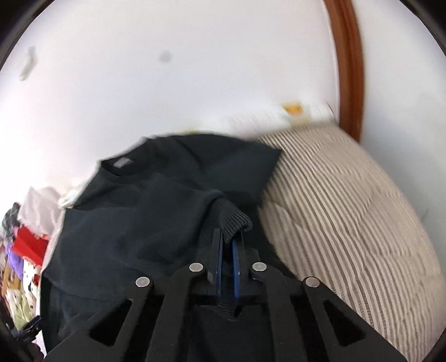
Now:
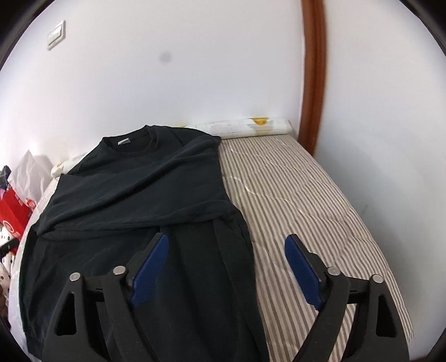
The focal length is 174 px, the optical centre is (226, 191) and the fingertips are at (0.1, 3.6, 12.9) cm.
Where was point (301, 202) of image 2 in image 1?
[371, 236]
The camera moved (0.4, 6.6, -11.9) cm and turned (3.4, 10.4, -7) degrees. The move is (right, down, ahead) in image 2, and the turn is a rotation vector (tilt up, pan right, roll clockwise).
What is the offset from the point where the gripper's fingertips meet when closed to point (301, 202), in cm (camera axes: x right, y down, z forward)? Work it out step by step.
Same point in image 1: (371, 236)
Lens distortion: too large to triangulate
Depth ~ 30.3 cm
Right of the camera ~ 14.0 cm
Down from the camera ~ 2.0 cm
Offset = (right, down, depth) - fingertips = (14.0, 2.0, 30.3) - (0.1, 3.6, 12.9) = (13.9, -1.6, 17.4) cm
Is that point where the fingertips would close? no
